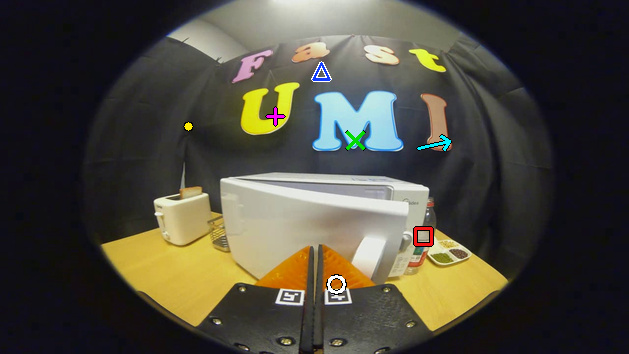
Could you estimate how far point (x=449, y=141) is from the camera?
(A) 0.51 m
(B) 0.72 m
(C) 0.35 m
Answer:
A
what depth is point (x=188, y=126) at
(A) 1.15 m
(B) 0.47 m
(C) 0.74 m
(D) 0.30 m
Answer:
C
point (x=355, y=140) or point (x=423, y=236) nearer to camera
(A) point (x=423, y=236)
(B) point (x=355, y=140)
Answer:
A
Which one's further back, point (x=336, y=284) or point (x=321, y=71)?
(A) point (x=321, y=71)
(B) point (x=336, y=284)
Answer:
A
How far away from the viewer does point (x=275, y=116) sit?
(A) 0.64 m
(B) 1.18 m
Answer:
A
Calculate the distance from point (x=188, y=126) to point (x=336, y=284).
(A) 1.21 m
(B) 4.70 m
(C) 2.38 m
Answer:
A
